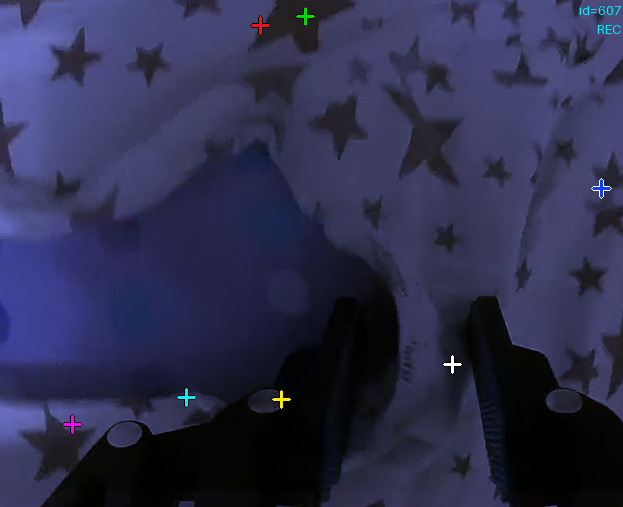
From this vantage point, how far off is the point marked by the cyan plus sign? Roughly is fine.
0.12 m
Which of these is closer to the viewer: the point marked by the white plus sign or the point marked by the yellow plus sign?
The point marked by the yellow plus sign
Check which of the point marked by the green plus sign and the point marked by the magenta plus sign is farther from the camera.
The point marked by the green plus sign
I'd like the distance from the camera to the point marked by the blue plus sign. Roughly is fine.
0.16 m
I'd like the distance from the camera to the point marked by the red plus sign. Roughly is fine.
0.13 m
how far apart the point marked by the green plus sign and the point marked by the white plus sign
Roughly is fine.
0.11 m
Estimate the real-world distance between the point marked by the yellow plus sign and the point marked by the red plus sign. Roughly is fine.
0.10 m
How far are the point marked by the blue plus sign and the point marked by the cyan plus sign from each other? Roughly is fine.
0.16 m
